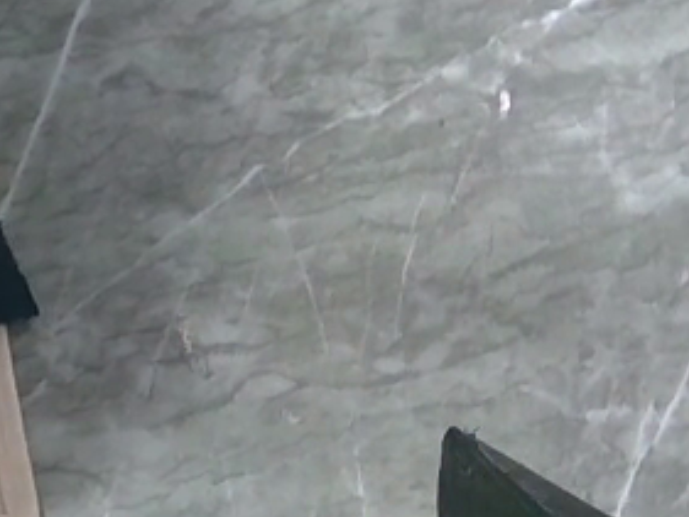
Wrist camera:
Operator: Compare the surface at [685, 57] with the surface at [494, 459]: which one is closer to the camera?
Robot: Pretty sure it's the surface at [494, 459].
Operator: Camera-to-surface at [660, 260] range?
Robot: That's 32.5 cm.
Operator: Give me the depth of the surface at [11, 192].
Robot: Maybe 34.1 cm.
